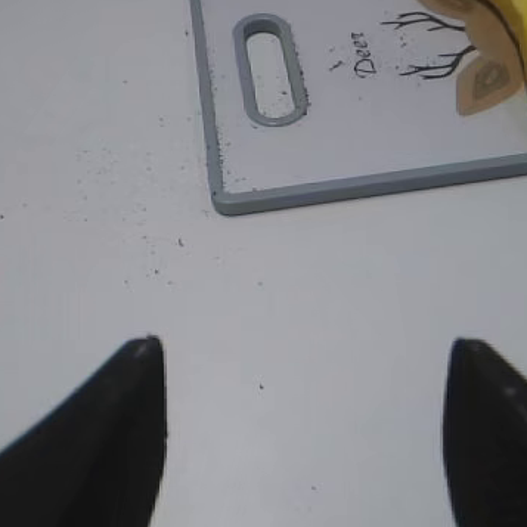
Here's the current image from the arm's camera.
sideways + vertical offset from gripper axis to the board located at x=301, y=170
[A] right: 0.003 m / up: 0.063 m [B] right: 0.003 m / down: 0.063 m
[B]

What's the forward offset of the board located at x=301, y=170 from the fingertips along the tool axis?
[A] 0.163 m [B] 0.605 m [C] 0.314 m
[C]

